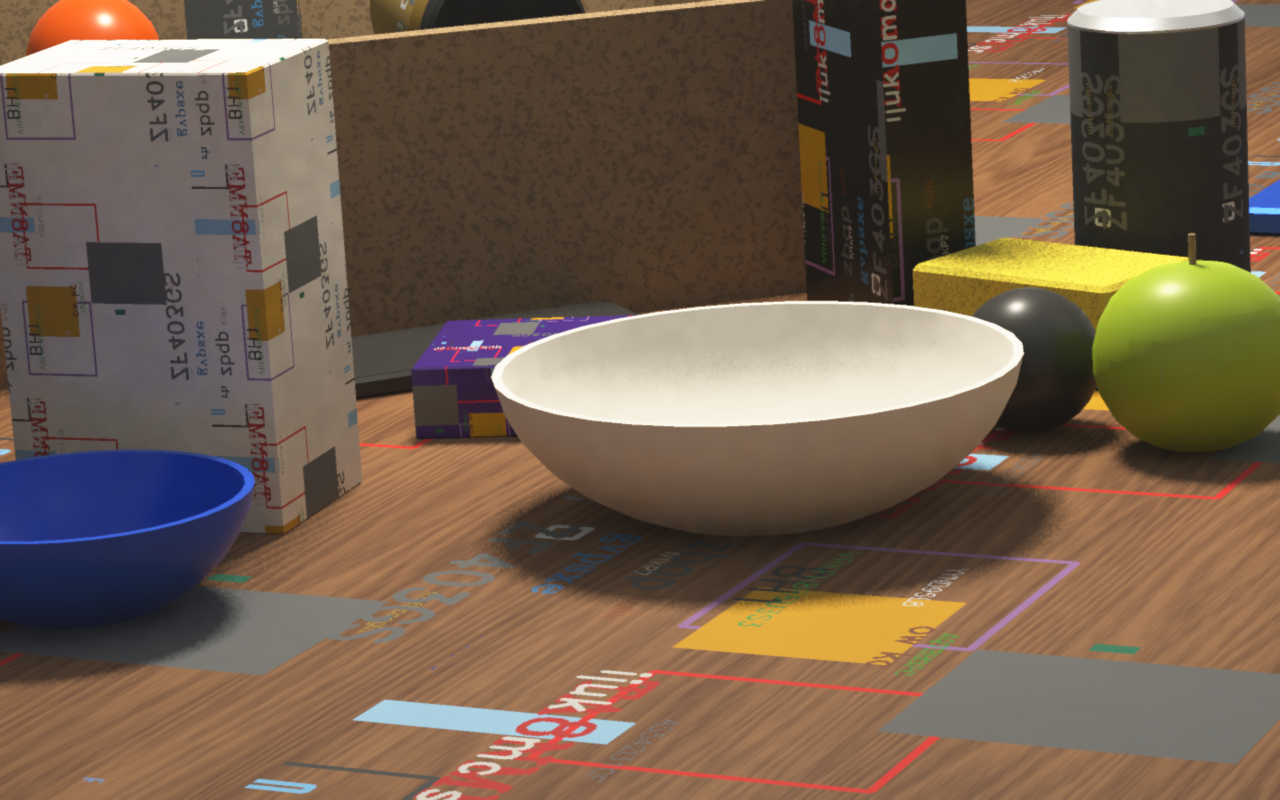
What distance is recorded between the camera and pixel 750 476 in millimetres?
1276

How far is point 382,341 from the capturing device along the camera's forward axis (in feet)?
5.23

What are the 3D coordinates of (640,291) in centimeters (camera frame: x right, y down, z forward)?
(0.0, -4.3, 165.2)

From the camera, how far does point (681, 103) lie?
164.0 cm

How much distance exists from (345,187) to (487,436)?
17.9 cm

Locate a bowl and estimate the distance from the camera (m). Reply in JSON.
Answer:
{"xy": [757, 386], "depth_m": 1.423}

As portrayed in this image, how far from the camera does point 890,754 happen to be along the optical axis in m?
1.11

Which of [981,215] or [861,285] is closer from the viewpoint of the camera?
[861,285]

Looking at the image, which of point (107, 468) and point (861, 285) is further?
point (861, 285)

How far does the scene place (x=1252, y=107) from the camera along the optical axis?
2.02 meters

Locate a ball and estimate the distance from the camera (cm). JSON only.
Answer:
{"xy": [1046, 358], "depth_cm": 140.4}

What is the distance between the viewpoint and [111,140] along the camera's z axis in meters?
1.34

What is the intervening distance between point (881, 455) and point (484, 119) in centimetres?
38.5

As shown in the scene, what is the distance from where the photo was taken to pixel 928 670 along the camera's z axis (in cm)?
117.7

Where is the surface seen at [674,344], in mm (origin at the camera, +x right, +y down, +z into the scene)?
(12, -19, 1425)

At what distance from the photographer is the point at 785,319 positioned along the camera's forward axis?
142.9cm

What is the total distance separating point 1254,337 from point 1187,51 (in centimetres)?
19.4

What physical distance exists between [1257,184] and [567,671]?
72.5 centimetres

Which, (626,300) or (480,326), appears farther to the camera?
(626,300)
